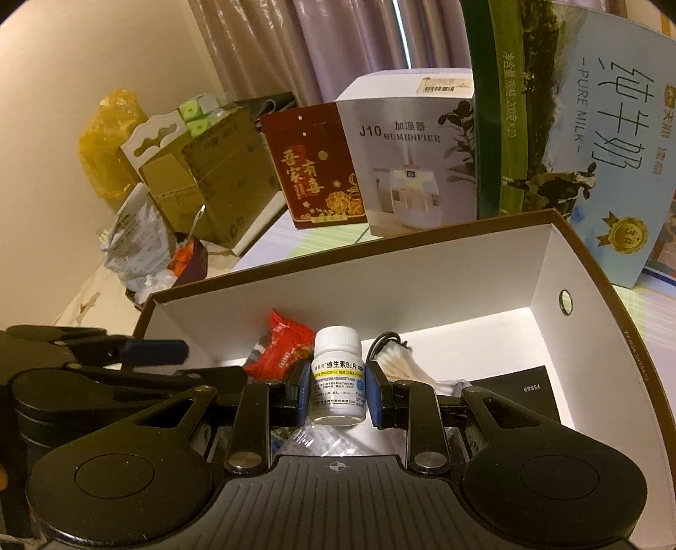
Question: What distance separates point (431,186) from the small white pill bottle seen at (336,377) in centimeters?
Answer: 24.0

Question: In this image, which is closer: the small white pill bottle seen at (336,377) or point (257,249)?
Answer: small white pill bottle seen at (336,377)

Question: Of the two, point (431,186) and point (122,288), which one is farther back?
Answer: point (122,288)

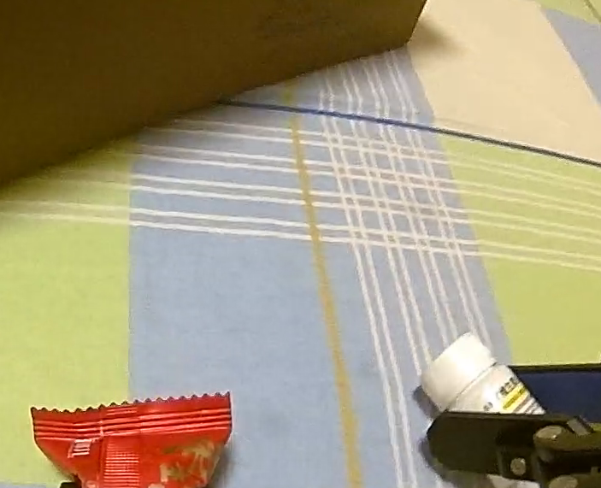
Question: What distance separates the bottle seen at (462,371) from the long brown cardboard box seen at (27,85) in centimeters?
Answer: 16.6

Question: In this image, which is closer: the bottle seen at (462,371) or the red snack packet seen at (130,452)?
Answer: red snack packet

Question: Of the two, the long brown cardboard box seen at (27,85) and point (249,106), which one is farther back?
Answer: point (249,106)

